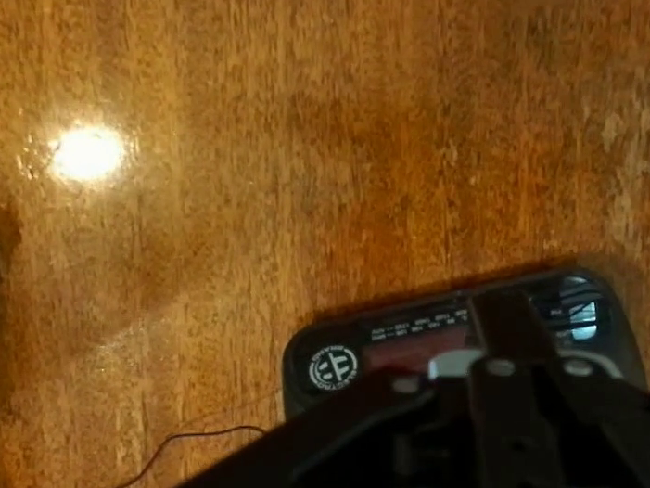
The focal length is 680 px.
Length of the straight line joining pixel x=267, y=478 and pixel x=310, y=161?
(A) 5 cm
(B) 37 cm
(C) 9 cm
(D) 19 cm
(D) 19 cm
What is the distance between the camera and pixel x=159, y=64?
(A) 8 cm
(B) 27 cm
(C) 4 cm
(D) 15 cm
(B) 27 cm
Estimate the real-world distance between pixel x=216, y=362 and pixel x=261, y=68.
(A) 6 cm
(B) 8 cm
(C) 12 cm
(C) 12 cm
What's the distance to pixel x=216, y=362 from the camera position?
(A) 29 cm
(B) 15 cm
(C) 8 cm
(A) 29 cm
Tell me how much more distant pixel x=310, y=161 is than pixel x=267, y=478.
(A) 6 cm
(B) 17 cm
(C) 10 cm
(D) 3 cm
(B) 17 cm
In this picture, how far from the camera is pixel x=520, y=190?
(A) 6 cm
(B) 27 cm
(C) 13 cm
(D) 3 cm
(B) 27 cm
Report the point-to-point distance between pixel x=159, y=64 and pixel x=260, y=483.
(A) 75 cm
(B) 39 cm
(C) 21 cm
(C) 21 cm
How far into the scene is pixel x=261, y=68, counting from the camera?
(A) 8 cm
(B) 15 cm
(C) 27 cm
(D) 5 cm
(C) 27 cm
